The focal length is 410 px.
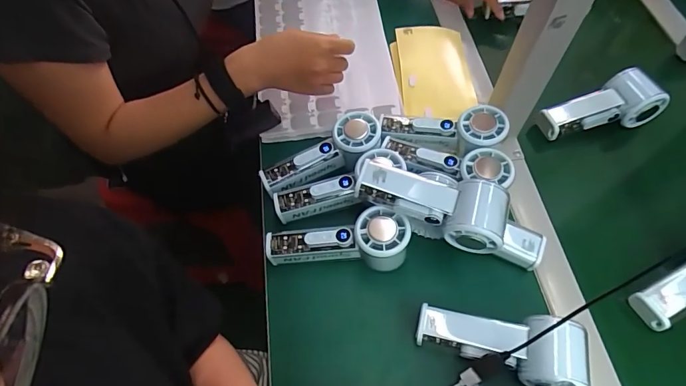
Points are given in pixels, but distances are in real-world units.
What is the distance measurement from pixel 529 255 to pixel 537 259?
11mm

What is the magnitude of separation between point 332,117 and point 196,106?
17.3cm

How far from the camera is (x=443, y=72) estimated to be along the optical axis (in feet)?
2.123

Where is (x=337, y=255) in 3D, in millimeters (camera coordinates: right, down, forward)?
(-6, 67, 444)

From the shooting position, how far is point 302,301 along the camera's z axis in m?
0.451

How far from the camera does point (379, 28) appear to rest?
64.0cm

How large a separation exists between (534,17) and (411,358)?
358 mm

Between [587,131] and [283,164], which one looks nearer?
[283,164]

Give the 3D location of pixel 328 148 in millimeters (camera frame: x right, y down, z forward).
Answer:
(-17, -54, 493)

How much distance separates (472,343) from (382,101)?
32.7 centimetres

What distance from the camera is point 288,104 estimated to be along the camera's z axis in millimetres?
573

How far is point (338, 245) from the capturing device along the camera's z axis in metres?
0.435

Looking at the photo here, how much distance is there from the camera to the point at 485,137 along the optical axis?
1.560 ft

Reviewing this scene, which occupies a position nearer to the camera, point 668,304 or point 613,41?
point 668,304

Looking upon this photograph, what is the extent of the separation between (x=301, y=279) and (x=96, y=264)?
0.225m

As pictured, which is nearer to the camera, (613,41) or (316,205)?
(316,205)

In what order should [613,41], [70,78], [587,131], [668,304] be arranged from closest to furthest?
[668,304] < [70,78] < [587,131] < [613,41]

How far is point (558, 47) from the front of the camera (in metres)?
0.417

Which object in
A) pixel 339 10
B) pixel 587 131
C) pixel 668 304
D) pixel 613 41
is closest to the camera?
pixel 668 304

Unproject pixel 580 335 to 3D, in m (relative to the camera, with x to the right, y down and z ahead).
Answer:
(0.216, 0.130, 0.375)

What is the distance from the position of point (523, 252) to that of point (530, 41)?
0.717ft

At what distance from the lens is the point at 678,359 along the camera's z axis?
649 millimetres

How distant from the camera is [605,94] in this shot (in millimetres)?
549
